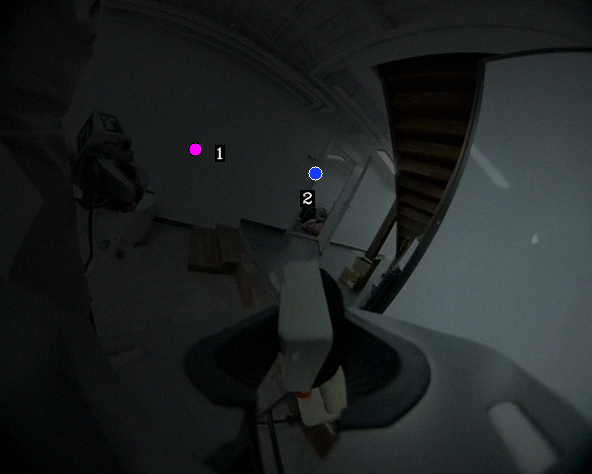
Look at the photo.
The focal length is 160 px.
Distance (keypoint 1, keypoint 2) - 200 cm
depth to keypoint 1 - 184 cm
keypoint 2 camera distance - 285 cm
